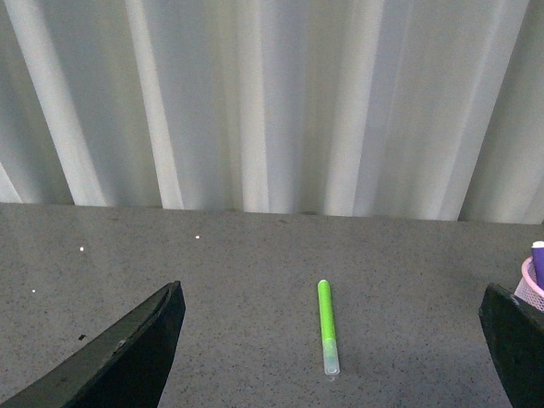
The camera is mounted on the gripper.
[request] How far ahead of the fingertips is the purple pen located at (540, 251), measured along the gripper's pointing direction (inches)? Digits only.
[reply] 9.9
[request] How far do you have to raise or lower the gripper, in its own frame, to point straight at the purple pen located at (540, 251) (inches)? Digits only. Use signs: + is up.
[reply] -6.3
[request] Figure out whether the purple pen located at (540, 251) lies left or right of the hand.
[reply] right
